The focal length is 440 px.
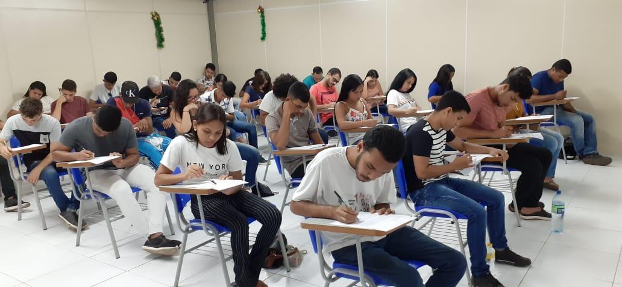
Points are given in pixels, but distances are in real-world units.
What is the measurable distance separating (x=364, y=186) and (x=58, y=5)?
23.0 feet

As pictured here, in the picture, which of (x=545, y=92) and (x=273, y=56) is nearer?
(x=545, y=92)

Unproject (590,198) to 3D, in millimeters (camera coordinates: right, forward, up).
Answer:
(2658, 4211, -521)

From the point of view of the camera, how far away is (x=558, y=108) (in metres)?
5.78

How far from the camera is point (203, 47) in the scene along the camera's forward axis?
32.0 ft

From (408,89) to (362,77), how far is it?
278cm

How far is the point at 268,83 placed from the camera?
6.61m

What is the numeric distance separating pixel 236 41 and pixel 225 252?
278 inches

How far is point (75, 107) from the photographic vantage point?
221 inches

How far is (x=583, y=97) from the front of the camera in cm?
606

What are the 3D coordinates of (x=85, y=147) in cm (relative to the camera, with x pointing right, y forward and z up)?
(-182, 359, -3)

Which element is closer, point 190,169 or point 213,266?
point 190,169

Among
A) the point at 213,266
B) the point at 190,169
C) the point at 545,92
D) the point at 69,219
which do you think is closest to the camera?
the point at 190,169

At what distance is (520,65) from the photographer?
647 centimetres

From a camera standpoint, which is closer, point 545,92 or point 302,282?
point 302,282

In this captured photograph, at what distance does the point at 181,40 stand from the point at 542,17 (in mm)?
6645

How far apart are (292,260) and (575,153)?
4.57 meters

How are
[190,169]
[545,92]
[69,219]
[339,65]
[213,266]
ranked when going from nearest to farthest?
[190,169] < [213,266] < [69,219] < [545,92] < [339,65]

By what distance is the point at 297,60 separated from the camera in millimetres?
8844

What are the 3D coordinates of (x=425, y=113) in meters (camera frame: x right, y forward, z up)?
(1.27, 4.92, 0.33)

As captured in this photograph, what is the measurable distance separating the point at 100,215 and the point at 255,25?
5.93 metres

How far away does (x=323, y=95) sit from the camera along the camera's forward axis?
6.46 metres

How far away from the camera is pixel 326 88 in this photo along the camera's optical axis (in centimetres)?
656
